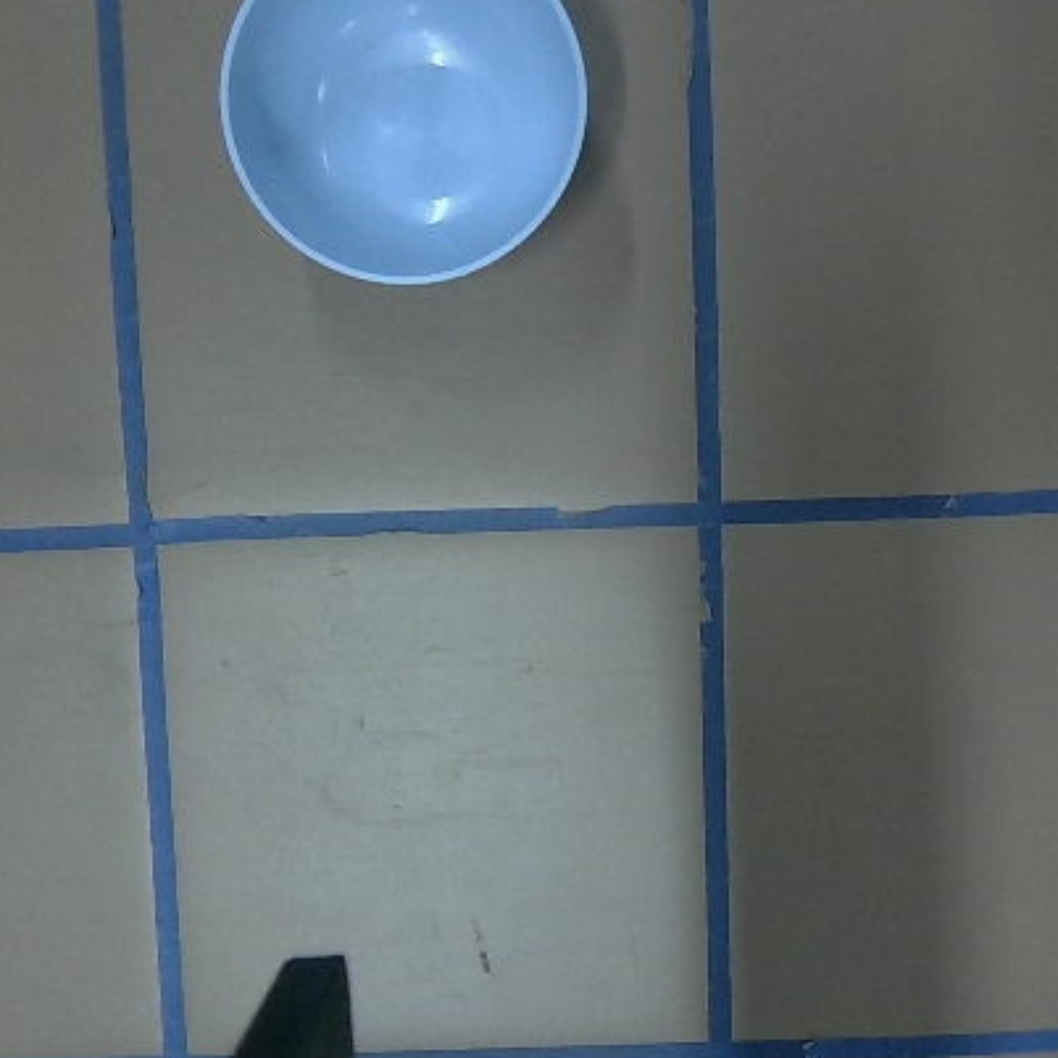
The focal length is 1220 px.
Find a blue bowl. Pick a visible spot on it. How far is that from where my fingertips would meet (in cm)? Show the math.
Where the fingertips would meet: at (715, 976), depth ≈ 16.0 cm
Blue bowl: at (406, 96), depth ≈ 49.8 cm
Forward = object depth - fingertip depth = 49.8 - 16.0 = 33.8 cm
Right of the fingertips ≈ -10.0 cm
Down from the fingertips ≈ -23.8 cm
Straight-line distance = √(forward² + right² + down²) = √(33.8² + (-10.0)² + (-23.8)²) = 42.5 cm
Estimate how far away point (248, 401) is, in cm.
51.9
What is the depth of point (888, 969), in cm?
54.0
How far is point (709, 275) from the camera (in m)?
0.513
